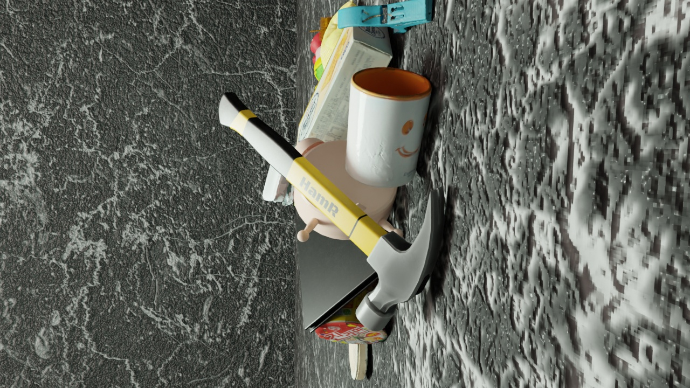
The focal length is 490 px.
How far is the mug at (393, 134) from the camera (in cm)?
52.9
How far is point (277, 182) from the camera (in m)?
0.831
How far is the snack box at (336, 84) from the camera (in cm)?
70.3
